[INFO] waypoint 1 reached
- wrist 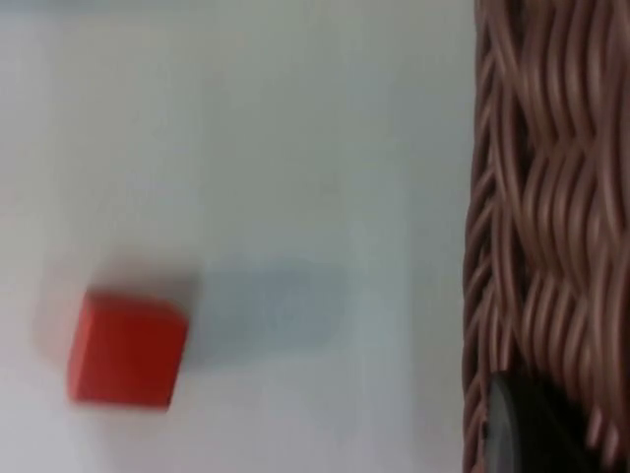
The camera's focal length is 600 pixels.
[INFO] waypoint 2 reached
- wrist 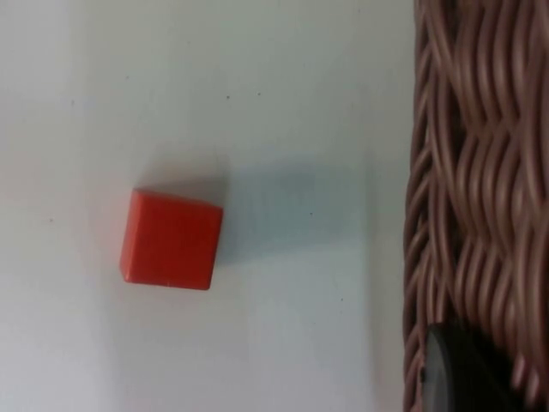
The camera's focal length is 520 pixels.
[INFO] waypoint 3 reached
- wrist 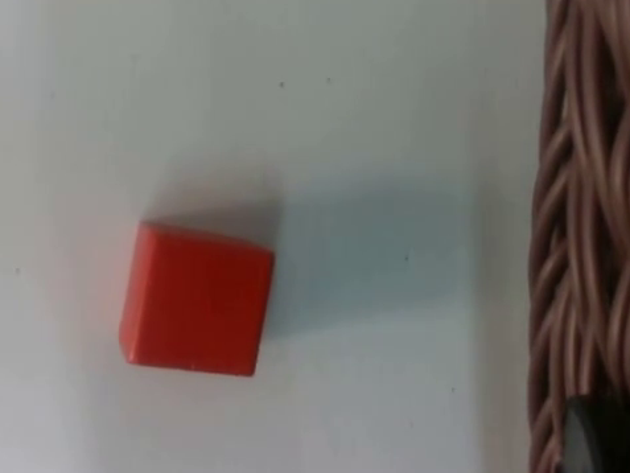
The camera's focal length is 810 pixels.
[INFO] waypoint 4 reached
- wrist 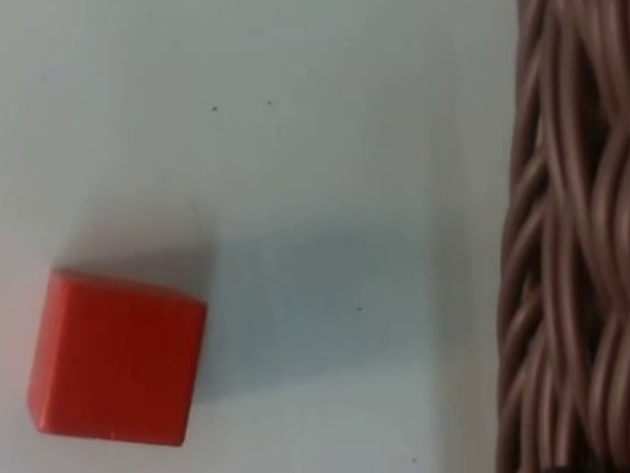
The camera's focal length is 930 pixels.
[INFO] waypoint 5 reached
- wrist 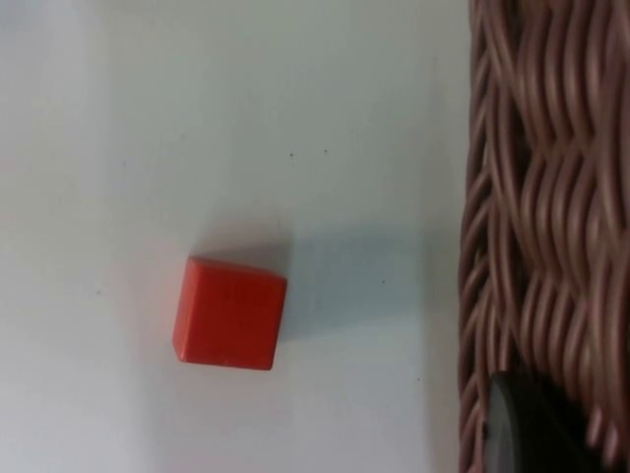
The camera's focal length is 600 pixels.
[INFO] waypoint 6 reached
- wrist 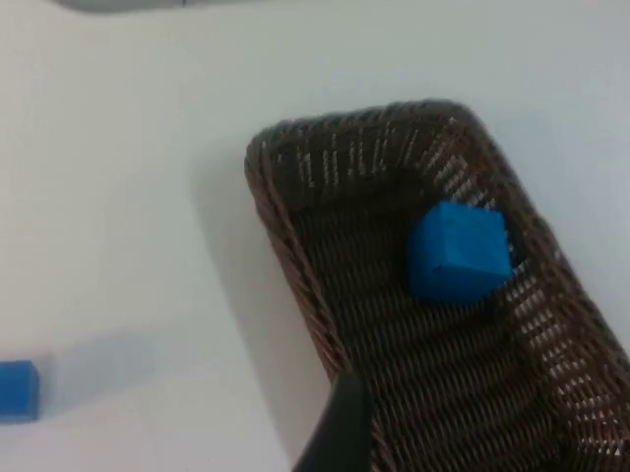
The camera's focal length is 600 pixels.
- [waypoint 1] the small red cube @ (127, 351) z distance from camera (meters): 0.181
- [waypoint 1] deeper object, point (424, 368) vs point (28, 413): point (424, 368)
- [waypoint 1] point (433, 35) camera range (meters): 0.243
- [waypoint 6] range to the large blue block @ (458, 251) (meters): 0.395
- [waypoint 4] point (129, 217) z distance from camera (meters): 0.205
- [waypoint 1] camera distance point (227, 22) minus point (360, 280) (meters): -0.034
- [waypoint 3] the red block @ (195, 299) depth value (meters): 0.185
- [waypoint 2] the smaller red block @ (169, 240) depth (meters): 0.180
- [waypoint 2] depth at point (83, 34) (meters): 0.184
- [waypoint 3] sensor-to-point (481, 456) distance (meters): 0.239
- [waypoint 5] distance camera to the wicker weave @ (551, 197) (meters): 0.136
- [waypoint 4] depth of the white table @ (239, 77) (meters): 0.213
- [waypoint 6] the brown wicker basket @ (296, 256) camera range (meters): 0.356
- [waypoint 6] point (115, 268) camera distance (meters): 0.399
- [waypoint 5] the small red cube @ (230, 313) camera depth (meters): 0.187
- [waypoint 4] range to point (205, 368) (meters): 0.213
